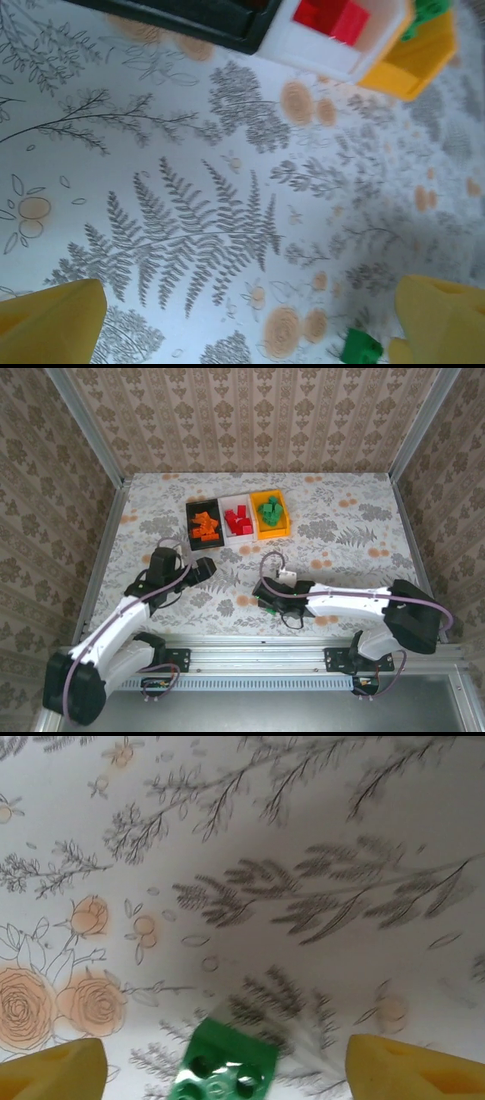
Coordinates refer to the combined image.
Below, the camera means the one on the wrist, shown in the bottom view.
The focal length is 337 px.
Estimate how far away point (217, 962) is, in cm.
13.4
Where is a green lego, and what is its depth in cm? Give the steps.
Location: (221, 1077)
Endpoints: (180, 1064), (265, 1098)
Size in pixels = √((265 - 180)² + (1098 - 1064)²) = 92 px
Physical size ≈ 3.1 cm
Distance = focal length · physical size / size in pixels = 337 · 3.1 / 92 = 11.4 cm
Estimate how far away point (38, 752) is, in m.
0.150
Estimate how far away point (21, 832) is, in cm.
15.3
